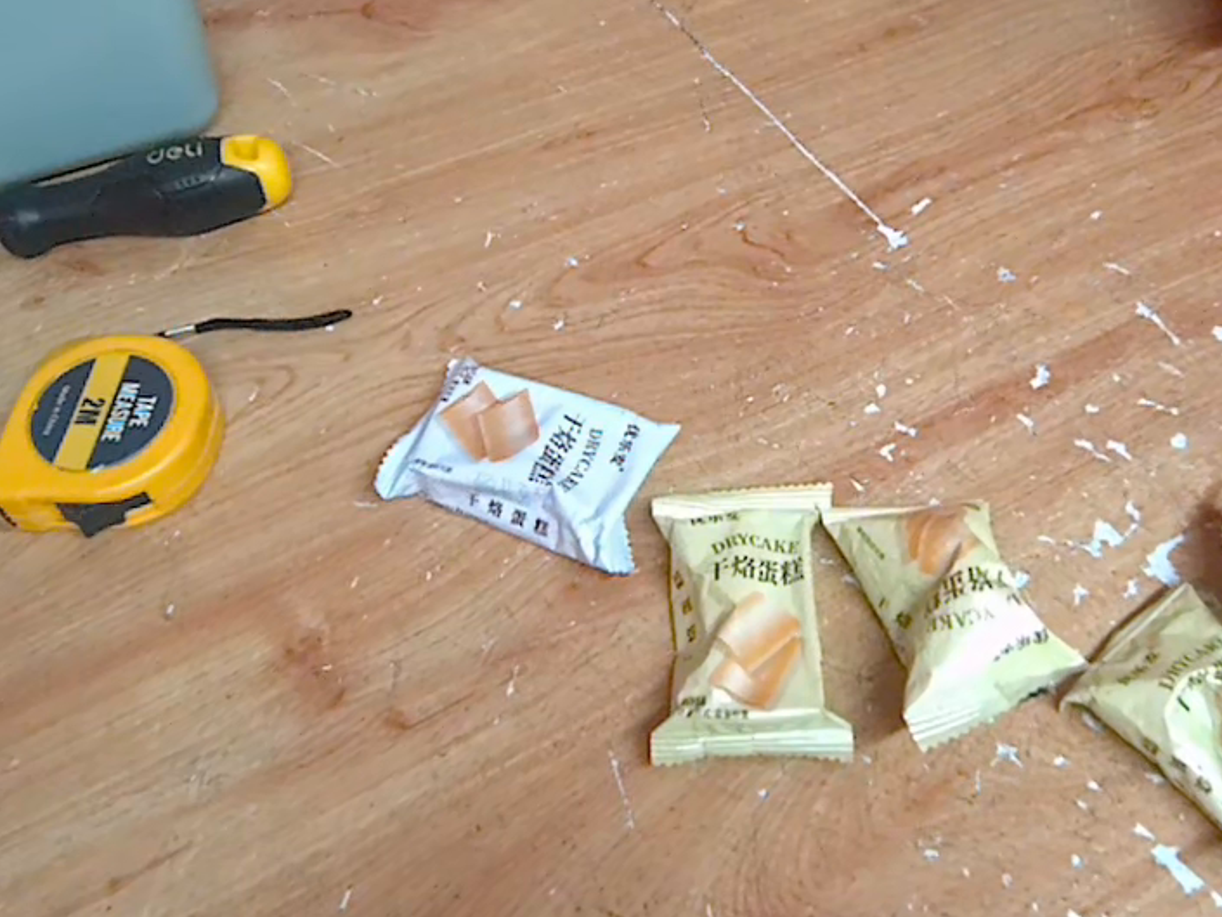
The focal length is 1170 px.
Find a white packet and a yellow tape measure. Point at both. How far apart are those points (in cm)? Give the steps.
White packet: at (538, 460), depth ≈ 35.2 cm
Yellow tape measure: at (111, 439), depth ≈ 34.7 cm
Offset across the image ≈ 12.6 cm
Depth offset = 35.2 − 34.7 = 0.5 cm
Total distance = √(offset across the image² + depth offset²) = √(12.6² + 0.5²) = 12.6 cm
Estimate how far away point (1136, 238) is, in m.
0.44
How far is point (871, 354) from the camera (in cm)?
40.3
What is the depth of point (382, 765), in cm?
31.6
